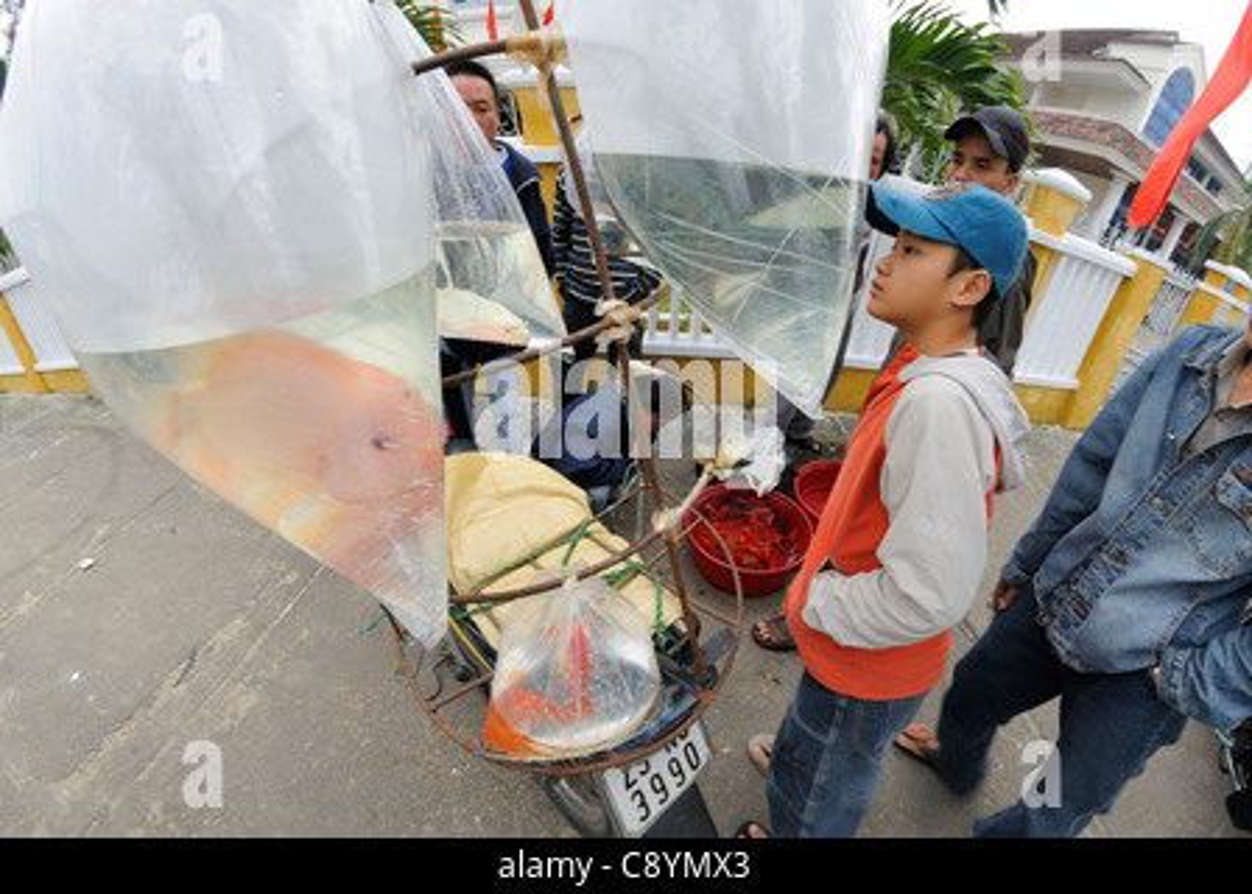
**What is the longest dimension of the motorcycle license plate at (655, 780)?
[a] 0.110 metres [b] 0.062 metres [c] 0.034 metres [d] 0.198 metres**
[d] 0.198 metres

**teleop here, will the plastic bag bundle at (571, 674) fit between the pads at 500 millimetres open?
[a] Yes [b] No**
[a] Yes

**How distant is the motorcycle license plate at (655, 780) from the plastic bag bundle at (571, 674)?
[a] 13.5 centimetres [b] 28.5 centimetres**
[b] 28.5 centimetres

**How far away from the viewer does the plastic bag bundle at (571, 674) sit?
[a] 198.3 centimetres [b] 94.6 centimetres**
[b] 94.6 centimetres

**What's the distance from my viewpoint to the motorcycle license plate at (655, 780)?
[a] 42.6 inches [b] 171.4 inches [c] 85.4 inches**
[a] 42.6 inches

